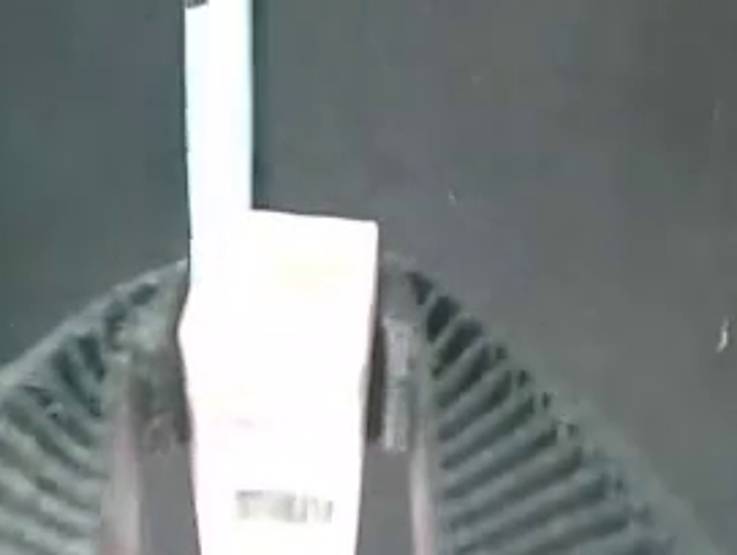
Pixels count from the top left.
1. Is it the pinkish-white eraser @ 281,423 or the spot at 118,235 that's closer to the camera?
the pinkish-white eraser @ 281,423
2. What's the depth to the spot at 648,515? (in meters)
approximately 0.096m
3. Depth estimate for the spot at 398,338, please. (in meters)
approximately 0.121m
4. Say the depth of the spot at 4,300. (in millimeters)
approximately 268mm
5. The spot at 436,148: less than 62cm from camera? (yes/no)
yes
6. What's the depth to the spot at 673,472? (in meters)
approximately 0.285m
